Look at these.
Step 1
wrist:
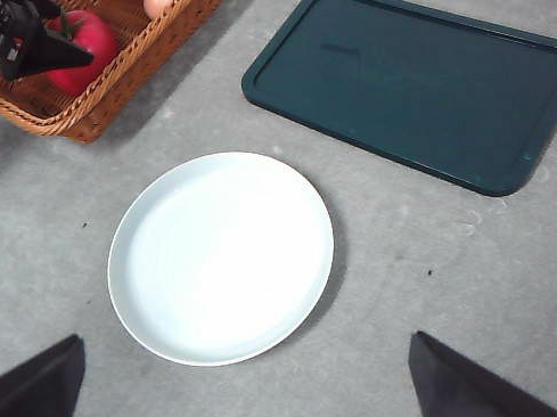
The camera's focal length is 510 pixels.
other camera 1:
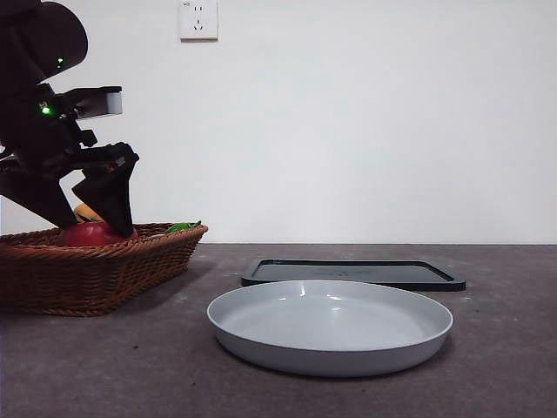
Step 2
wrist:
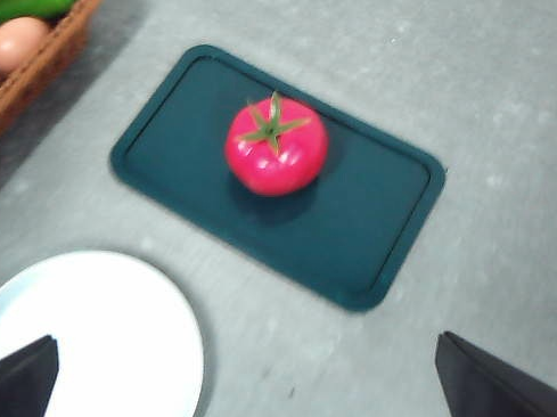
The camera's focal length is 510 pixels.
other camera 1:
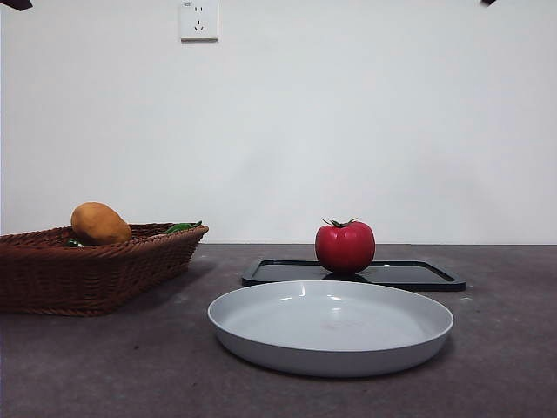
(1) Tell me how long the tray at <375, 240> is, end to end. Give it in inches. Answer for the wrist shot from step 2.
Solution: About 10.4 inches.
